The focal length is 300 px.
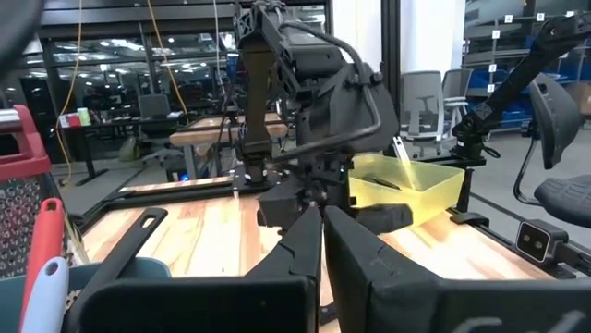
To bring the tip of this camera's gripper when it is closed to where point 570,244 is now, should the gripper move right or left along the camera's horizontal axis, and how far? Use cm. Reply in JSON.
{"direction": "right", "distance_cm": 33.0}

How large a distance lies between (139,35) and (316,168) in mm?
5187

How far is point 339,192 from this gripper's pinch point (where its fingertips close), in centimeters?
18.5

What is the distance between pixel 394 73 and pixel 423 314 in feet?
2.56

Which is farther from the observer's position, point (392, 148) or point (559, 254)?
point (392, 148)

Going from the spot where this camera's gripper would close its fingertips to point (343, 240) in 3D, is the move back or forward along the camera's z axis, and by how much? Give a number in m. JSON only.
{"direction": "back", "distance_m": 0.032}

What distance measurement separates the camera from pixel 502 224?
7.006 feet

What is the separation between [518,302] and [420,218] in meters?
0.54

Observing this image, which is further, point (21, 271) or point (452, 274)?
point (452, 274)

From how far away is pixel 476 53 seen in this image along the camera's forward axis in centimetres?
441.4

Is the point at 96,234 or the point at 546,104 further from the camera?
the point at 546,104

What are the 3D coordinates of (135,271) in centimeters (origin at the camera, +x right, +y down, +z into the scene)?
(-14.2, 8.9, 26.0)

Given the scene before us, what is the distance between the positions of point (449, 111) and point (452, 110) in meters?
0.04

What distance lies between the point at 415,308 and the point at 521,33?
5835 mm

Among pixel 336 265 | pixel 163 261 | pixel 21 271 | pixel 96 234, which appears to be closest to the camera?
pixel 336 265

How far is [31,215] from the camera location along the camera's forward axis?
309 millimetres

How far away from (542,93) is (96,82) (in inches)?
207.15

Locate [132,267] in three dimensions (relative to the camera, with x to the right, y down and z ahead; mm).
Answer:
(-144, 86, 259)

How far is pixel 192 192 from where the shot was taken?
0.77 metres

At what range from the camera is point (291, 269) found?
2.44 inches

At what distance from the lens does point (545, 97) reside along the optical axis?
3.046 ft

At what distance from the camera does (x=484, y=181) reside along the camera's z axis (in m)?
2.96

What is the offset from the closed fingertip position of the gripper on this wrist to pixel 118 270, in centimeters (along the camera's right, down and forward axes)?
(-15.9, 6.5, 13.7)

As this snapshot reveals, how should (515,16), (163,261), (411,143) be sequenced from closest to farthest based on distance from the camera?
(163,261) → (411,143) → (515,16)

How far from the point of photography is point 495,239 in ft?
1.55

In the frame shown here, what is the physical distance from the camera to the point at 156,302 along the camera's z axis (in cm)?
3.5

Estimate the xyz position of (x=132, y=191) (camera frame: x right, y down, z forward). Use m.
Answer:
(-0.449, 0.058, 0.809)
